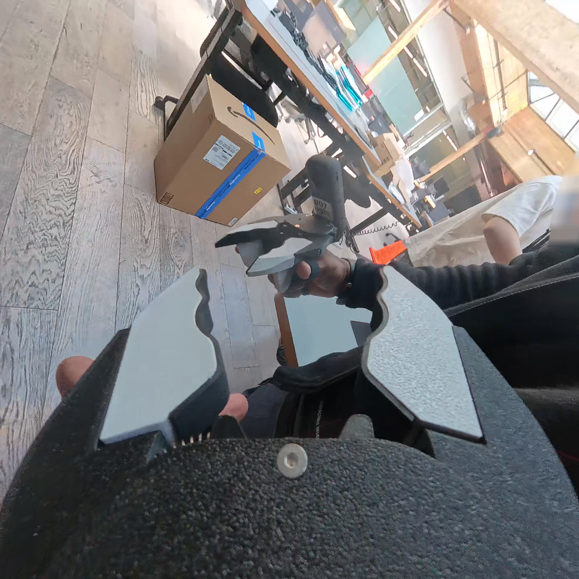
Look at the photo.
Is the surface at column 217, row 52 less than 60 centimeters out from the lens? Nope.
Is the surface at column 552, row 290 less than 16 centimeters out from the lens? Nope.
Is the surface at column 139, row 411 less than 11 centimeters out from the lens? Yep.
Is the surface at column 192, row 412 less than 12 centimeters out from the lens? Yep.
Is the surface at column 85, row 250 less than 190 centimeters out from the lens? Yep.
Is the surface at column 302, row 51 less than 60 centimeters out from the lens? Nope.
